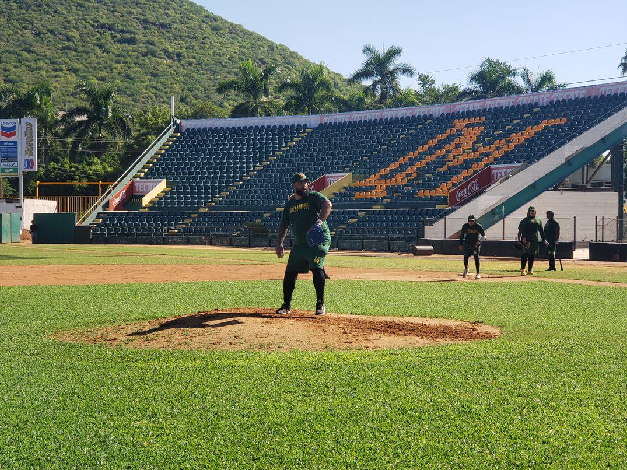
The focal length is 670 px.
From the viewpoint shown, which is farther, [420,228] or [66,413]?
[420,228]

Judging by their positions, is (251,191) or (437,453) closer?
(437,453)

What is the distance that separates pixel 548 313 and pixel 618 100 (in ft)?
114

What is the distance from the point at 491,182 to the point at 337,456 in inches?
1386

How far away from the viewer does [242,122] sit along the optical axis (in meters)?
53.3

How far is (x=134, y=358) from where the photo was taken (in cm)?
666

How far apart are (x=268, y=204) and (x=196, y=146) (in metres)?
11.4

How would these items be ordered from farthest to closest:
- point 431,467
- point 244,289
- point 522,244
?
point 522,244
point 244,289
point 431,467

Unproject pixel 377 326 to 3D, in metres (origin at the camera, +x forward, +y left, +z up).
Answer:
(8.58, -0.81, -1.16)

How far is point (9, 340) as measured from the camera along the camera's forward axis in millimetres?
7667

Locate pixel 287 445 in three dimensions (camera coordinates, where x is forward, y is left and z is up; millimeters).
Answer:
(4138, 160, -1288)

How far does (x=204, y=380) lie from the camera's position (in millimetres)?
5732

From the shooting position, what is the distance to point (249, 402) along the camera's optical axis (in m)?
5.04

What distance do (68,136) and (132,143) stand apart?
6.62m

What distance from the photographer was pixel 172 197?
46383mm

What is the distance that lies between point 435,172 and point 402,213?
489 centimetres

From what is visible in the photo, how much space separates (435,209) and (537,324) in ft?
93.0

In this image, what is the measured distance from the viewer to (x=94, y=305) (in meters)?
11.1

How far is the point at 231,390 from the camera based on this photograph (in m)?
5.37

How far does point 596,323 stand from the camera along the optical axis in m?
8.98

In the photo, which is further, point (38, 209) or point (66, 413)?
point (38, 209)

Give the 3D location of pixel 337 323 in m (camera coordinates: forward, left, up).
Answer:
(8.75, -0.31, -1.15)

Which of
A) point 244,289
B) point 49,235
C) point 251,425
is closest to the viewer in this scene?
point 251,425
